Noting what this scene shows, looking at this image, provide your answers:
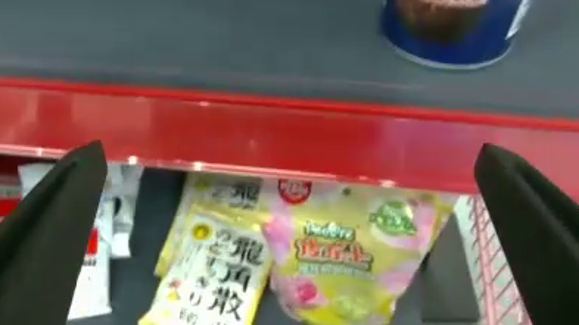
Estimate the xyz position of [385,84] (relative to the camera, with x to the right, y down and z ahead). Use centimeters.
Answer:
(4.3, -3.5, 22.5)

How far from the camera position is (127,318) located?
57.6cm

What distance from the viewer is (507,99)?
22.2 centimetres

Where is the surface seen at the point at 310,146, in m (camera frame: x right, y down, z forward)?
(0.009, -0.007, 0.232)

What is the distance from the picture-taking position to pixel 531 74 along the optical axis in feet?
0.761

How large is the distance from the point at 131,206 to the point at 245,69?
1.633 feet

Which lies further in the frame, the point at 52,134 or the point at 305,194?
the point at 305,194

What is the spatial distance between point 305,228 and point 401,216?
95mm

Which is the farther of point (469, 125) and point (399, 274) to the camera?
point (399, 274)

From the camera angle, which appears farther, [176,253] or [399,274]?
[176,253]

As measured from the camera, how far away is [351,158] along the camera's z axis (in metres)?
0.234

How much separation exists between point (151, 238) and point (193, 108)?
0.467m

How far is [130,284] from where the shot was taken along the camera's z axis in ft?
1.984

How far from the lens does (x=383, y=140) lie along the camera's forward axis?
230 millimetres

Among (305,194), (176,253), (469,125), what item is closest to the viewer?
(469,125)

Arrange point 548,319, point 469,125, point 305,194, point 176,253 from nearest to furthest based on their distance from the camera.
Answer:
point 548,319 < point 469,125 < point 305,194 < point 176,253

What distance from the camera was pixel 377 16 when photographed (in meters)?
0.264

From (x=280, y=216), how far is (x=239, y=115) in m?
0.281

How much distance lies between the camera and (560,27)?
25.6 cm

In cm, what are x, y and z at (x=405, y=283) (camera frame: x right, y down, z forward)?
(11.9, 12.6, 51.1)

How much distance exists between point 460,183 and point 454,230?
1.070 meters

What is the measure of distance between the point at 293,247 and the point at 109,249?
0.255m

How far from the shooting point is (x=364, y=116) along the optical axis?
0.225m
